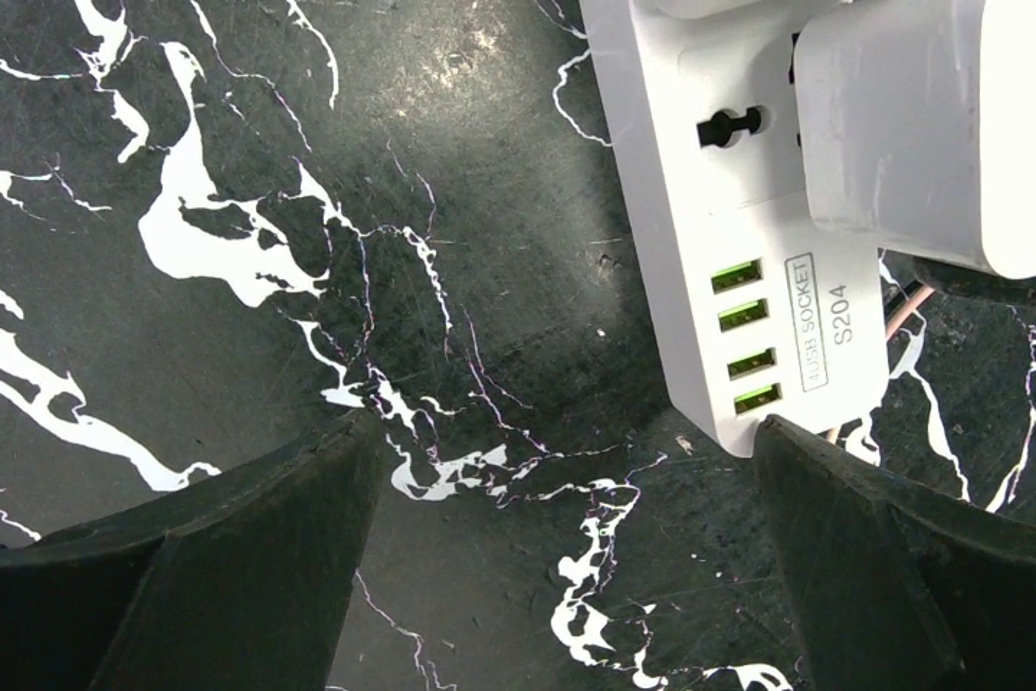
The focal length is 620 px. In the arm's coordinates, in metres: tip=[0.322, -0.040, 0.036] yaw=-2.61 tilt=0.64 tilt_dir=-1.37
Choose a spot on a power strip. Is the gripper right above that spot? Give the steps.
Power strip: at (764, 284)
Spot straight below the gripper: (549, 395)
Gap right in the picture ≈ 0.044 m
Gap up in the picture ≈ 0.034 m
Picture right, in the arm's axes = (cos(yaw), sin(yaw)) = (cos(-2.61), sin(-2.61)) = (-0.862, -0.507)
Picture up, in the arm's axes = (-sin(yaw), cos(yaw)) = (0.507, -0.862)
Move = gap right × picture right + gap up × picture up = 0.044 × (-0.862, -0.507) + 0.034 × (0.507, -0.862) = (-0.021, -0.052) m
Goal = tip + move = (0.322, -0.040) + (-0.021, -0.052) = (0.301, -0.092) m
Length of the move = √((-0.021)² + (-0.052)²) = 0.056 m
Lined up (within 0.02 m)? 0.056 ≥ 0.02, so no
